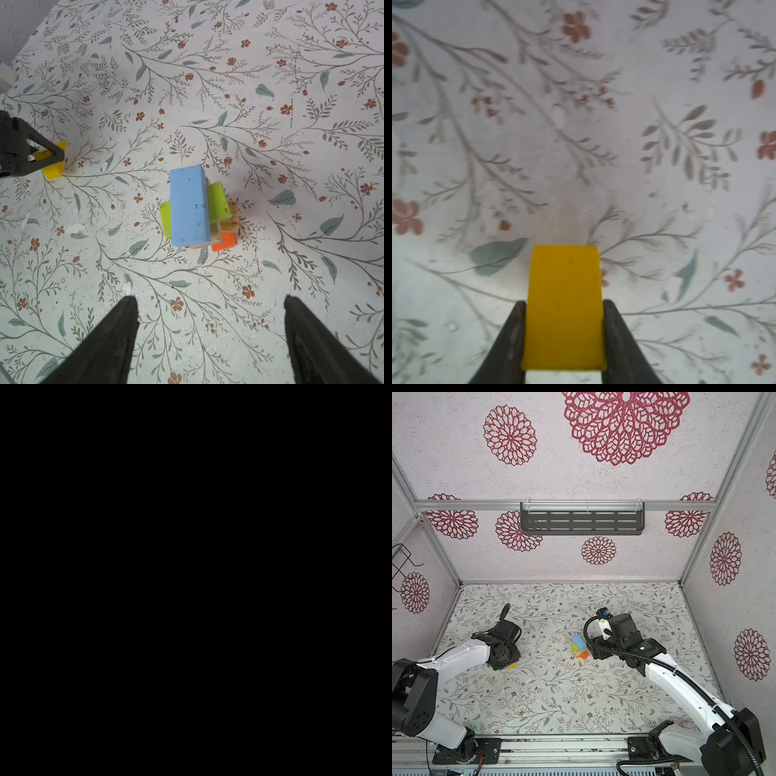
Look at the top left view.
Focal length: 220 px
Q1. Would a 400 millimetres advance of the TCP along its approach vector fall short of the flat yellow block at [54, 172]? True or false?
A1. False.

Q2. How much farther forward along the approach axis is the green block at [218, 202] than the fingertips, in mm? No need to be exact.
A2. 98 millimetres.

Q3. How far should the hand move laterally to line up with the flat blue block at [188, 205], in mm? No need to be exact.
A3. Left by 16 millimetres.

